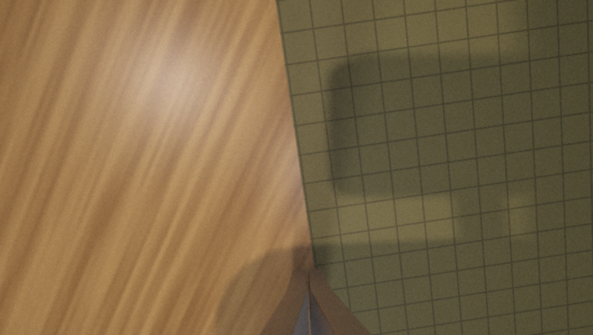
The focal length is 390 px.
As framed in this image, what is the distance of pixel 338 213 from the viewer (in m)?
0.14

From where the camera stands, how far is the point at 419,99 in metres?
0.13

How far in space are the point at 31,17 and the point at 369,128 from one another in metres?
0.11

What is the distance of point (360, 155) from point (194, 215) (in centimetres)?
6.1

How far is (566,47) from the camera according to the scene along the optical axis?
0.13m

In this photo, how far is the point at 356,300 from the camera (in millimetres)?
144

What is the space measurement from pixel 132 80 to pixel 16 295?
8.7cm

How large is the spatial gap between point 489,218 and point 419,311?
0.04 meters

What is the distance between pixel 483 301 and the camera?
14.6cm

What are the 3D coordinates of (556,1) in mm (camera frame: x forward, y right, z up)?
(130, 86, 55)

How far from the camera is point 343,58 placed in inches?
5.13

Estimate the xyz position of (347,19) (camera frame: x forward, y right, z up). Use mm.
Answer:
(128, 17, 48)

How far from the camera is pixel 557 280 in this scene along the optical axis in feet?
0.48

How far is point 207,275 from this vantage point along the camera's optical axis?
0.14 meters

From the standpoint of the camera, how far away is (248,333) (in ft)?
0.47

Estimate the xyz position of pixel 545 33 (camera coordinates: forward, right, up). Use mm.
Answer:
(131, 83, 45)
